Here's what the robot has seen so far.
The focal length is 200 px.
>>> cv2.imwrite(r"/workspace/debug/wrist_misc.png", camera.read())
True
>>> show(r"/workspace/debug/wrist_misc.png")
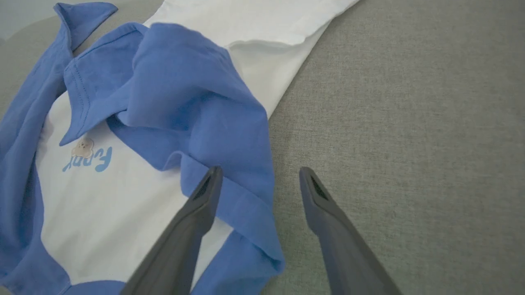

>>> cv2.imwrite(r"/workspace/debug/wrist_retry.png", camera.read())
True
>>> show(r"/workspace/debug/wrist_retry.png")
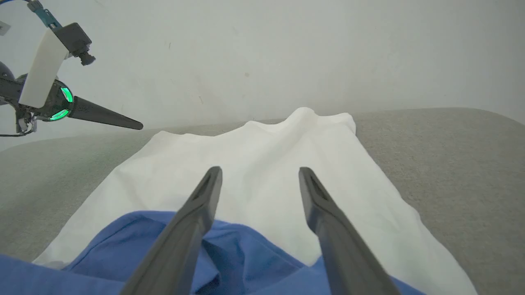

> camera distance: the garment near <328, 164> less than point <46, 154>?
yes
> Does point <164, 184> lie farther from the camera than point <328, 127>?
no
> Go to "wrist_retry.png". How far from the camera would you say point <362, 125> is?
295 mm
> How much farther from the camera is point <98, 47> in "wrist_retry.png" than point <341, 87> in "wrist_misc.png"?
267 mm
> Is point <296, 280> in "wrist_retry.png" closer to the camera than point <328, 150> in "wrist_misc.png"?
yes
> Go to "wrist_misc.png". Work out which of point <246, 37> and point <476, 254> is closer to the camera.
point <476, 254>
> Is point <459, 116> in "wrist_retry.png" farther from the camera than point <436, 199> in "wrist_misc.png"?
yes
